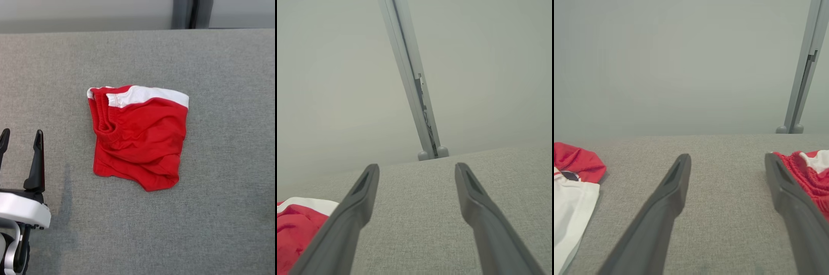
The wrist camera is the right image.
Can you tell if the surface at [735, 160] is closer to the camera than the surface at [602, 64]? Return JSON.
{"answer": true}
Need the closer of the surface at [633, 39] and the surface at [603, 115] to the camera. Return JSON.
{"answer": "surface at [633, 39]"}
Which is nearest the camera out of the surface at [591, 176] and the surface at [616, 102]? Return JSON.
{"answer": "surface at [591, 176]"}
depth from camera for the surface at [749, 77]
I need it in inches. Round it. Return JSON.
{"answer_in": 23}
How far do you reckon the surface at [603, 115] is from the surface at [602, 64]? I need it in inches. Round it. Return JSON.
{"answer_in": 6}
